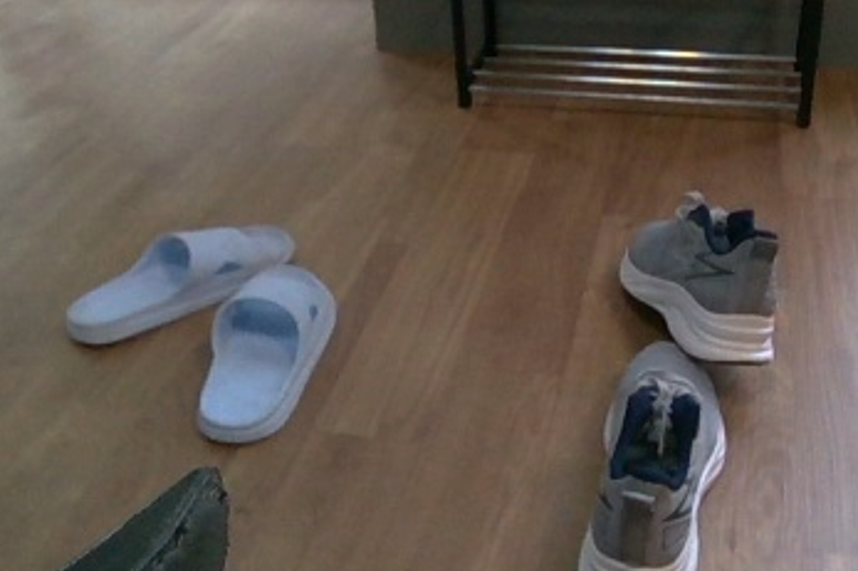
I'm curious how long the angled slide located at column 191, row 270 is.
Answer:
It comes to about 0.245 metres.
